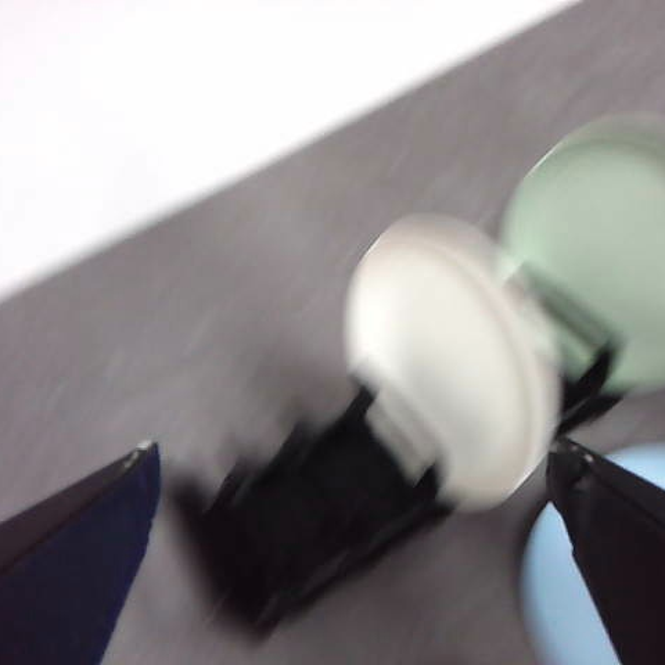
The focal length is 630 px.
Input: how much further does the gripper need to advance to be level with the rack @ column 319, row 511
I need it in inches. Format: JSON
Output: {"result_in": 11.0}
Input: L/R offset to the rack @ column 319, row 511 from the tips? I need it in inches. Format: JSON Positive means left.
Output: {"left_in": 1.1}
